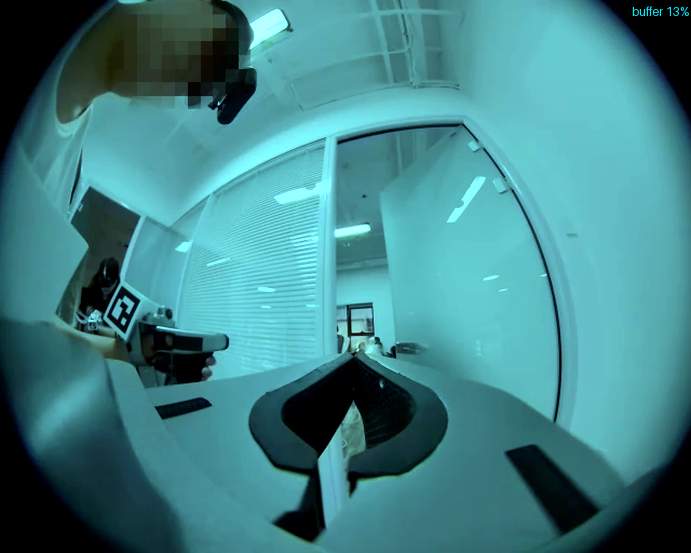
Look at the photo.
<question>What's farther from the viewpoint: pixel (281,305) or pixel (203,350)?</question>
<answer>Of pixel (281,305) and pixel (203,350), the one with the larger depth is pixel (281,305).</answer>
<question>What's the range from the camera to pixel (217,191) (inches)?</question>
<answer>From the lens, pixel (217,191) is about 49.0 inches away.</answer>
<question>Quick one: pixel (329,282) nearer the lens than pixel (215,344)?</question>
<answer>No</answer>
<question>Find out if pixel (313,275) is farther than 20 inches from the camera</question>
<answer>Yes</answer>
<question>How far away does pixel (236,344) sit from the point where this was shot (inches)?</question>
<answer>The camera sees pixel (236,344) at a depth of 27.3 inches.</answer>
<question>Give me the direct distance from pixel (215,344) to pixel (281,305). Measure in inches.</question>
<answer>A straight line from pixel (215,344) to pixel (281,305) would be 20.3 inches long.</answer>
